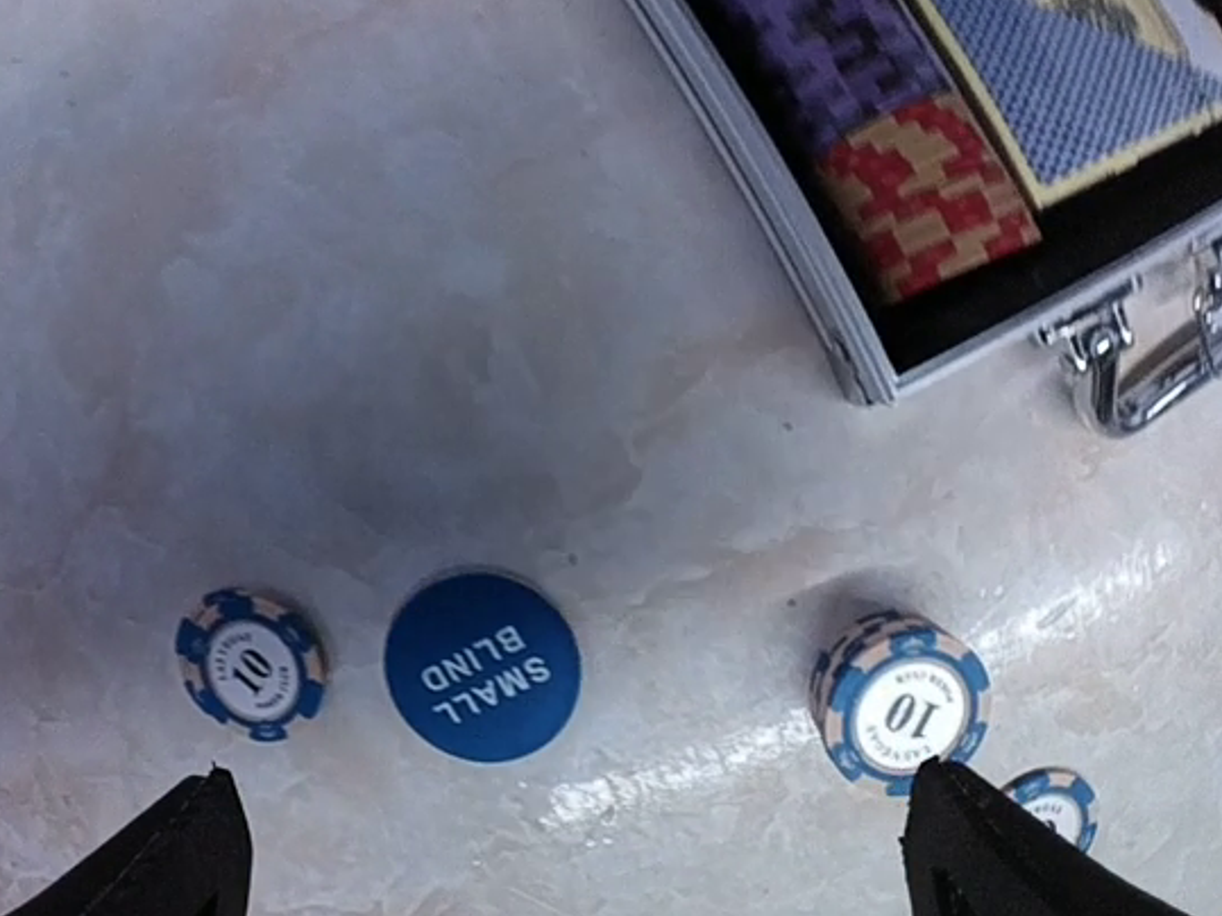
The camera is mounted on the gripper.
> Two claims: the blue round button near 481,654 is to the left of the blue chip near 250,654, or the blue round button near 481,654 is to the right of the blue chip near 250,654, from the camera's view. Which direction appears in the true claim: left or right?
right
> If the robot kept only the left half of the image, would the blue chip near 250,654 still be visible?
yes
